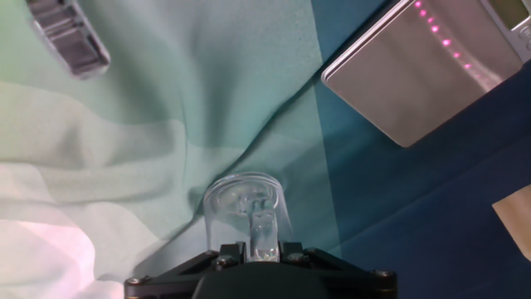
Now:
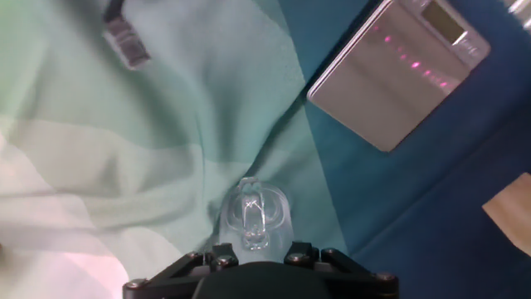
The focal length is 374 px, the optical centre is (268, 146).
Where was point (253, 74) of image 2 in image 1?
[257, 44]
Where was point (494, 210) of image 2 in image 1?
[505, 211]
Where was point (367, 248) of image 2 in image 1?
[360, 237]
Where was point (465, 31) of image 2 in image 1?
[529, 15]
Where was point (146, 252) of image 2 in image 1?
[115, 229]
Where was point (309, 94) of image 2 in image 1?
[324, 75]
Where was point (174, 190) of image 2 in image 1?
[149, 168]
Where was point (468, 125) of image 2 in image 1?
[500, 125]
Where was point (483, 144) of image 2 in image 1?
[510, 146]
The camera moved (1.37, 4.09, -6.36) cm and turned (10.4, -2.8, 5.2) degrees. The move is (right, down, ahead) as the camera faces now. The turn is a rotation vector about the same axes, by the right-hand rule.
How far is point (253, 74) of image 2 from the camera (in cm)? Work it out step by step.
In image 1: (257, 44)
Lens distortion: small
Corrected for the turn = (257, 44) rotated by (-10.4, 2.8, -5.2) degrees = (269, 115)
Disparity in y = 115 - 74 = 41 px
Pixels from centre = 115 - 146 = -31 px
Depth = (focal length * move down - pixels from centre * move ahead) / disparity = (374 * 4.09 - (-31) * (-6.36)) / 41 = (1529.66 - 197.16) / 41 = 1332.5 / 41 = 32.5 cm
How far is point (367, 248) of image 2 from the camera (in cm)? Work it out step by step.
In image 1: (360, 237)
Lens distortion: small
Corrected for the turn = (360, 237) rotated by (-10.4, 2.8, -5.2) degrees = (398, 304)
Disparity in y = 304 - 248 = 56 px
Pixels from centre = 304 - 146 = 158 px
Depth = (focal length * move down - pixels from centre * move ahead) / disparity = (374 * 4.09 - 158 * (-6.36)) / 56 = (1529.66 - (-1004.88)) / 56 = 2534.54 / 56 = 45.3 cm
